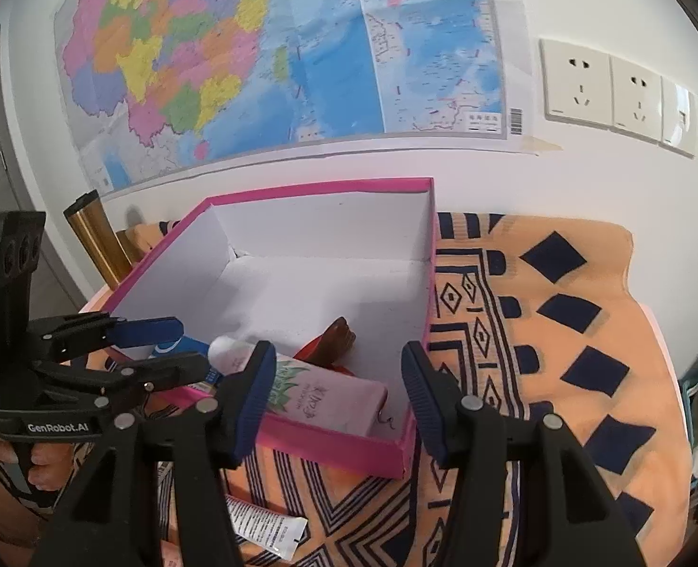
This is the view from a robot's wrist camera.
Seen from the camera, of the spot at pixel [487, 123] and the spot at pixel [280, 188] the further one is the spot at pixel [280, 188].
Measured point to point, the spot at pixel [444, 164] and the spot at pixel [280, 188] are 18 cm apart.
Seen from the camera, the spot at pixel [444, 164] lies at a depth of 28 cm.
